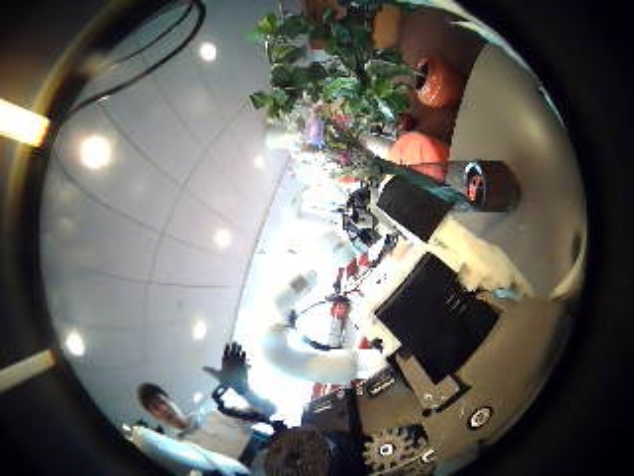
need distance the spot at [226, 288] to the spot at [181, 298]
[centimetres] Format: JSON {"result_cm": 96.1}
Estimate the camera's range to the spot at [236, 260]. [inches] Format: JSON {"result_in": 103.0}
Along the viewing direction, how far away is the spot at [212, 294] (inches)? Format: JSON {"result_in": 80.9}
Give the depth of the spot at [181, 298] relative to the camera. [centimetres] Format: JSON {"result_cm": 144.9}
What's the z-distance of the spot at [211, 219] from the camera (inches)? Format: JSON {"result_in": 75.7}
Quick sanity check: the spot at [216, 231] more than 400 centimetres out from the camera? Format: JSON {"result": false}
